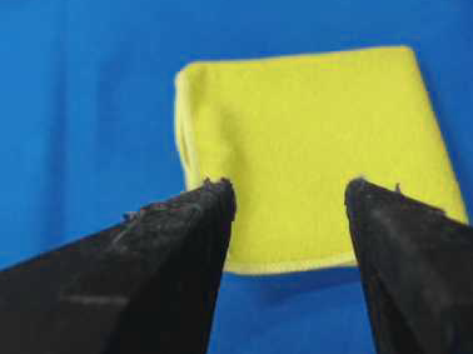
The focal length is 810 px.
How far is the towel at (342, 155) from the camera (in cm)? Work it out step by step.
Physical size ≈ 14.5 cm
Edge pixels: (184, 173), (443, 144)
Apparent size = √((443 - 184)² + (173 - 144)²) = 261 px
Distance from the camera = focal length · physical size / apparent size = 810 · 14.5 / 261 = 45.0 cm
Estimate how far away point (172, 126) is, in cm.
48.8
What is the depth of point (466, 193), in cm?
44.6
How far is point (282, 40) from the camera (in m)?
0.538
